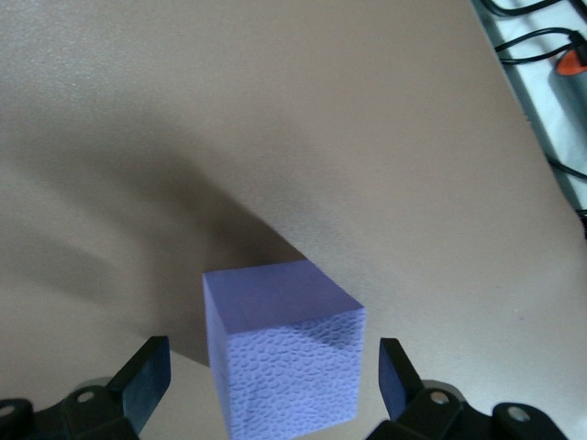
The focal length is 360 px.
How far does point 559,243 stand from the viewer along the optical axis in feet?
0.968

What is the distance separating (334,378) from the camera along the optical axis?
0.159 m

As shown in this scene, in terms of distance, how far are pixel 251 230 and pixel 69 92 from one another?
0.329 ft

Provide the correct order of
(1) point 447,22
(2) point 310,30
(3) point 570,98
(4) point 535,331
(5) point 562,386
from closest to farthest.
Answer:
(2) point 310,30
(1) point 447,22
(3) point 570,98
(4) point 535,331
(5) point 562,386

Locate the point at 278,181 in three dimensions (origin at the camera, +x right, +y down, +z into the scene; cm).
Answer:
(-0.9, -2.2, 18.7)

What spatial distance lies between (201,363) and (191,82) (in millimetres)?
148

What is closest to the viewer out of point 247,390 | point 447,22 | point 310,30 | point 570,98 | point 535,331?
point 247,390

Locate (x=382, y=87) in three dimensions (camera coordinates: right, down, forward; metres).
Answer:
(0.047, -0.075, 0.194)

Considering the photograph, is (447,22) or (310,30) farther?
(447,22)

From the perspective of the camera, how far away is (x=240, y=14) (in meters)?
0.158

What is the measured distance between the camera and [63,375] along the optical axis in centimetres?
17.3

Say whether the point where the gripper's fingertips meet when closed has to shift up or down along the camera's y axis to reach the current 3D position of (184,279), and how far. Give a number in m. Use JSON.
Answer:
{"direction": "up", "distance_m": 0.034}

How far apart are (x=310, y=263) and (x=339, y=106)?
0.087 meters

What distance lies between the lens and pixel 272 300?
6.32 inches

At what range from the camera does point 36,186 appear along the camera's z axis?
0.483ft

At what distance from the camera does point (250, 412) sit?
148 millimetres

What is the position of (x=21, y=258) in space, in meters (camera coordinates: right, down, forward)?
(-0.119, 0.015, 0.152)

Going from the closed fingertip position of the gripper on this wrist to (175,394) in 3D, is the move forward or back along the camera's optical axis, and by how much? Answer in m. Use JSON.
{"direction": "forward", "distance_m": 0.035}

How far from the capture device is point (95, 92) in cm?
14.6

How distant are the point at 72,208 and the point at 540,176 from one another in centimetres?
30.1

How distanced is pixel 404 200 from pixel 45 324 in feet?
0.664

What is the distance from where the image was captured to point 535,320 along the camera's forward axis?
0.314 meters

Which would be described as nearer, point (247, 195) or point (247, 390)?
point (247, 390)

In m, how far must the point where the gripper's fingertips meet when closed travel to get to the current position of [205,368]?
0.059

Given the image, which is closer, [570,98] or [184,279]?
[184,279]

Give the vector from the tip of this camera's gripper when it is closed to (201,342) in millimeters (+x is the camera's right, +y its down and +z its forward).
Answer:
(-42, 3, 32)

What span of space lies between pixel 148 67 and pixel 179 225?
72 millimetres
